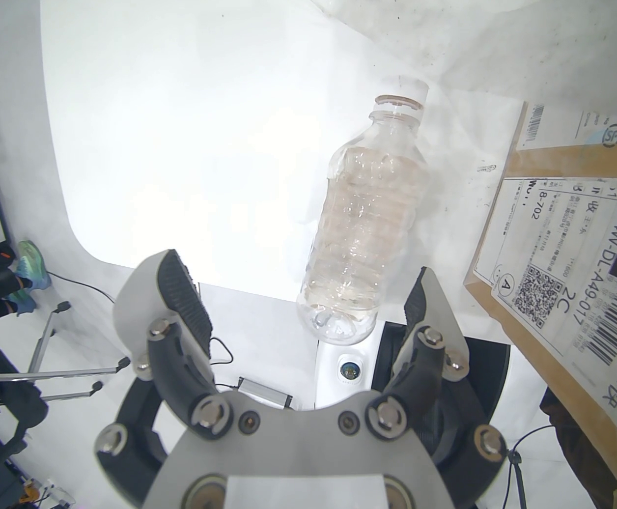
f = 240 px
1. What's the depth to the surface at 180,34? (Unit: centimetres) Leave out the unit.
17.9
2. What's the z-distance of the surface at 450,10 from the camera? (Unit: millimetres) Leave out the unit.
144
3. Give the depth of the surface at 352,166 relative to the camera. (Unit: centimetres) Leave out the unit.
14.3
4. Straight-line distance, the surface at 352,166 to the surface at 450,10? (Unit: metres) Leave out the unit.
0.131
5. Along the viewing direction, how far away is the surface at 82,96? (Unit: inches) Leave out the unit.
8.4
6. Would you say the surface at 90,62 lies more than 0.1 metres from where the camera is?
Yes
